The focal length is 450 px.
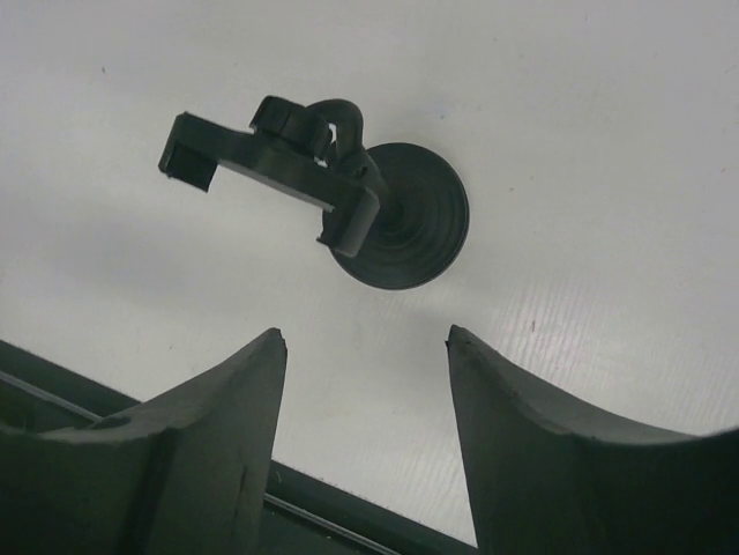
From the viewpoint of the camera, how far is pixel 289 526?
1.168ft

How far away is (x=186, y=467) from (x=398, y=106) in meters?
0.334

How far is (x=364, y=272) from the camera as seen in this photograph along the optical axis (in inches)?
13.66

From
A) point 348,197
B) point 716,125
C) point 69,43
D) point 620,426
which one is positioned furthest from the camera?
point 69,43

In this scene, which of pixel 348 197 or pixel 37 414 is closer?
pixel 348 197

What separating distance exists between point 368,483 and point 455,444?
7.4 centimetres

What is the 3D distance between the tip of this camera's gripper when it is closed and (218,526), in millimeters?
76

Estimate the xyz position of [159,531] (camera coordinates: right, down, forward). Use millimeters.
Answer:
(-31, 36, 65)

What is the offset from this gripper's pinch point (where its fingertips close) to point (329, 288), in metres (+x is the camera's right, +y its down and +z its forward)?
(-0.031, -0.014, 0.210)

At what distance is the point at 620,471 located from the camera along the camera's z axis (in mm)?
47

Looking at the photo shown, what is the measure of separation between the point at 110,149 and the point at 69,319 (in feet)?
0.525

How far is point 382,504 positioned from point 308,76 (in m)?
0.346

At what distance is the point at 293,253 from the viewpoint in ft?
1.203

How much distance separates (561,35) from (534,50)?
2.2cm

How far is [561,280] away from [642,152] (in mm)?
106

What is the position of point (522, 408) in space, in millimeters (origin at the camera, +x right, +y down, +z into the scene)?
(27, 23, 81)

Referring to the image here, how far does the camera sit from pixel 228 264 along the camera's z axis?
1.242ft

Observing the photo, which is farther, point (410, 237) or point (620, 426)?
point (410, 237)

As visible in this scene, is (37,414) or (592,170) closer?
(592,170)

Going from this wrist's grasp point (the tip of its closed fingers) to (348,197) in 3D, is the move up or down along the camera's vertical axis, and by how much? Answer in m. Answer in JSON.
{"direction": "up", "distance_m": 0.045}

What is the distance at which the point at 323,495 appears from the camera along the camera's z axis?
35.6 cm

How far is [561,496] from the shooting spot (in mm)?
60

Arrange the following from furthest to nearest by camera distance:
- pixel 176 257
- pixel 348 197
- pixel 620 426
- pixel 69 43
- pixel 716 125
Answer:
pixel 69 43, pixel 176 257, pixel 716 125, pixel 348 197, pixel 620 426

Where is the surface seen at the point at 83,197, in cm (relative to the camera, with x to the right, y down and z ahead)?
(-26.5, -8.0, 41.2)

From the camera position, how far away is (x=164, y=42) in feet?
1.315

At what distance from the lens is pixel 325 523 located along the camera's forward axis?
0.354 m

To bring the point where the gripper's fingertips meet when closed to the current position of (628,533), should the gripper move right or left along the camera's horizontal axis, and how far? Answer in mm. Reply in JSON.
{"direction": "right", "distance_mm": 31}
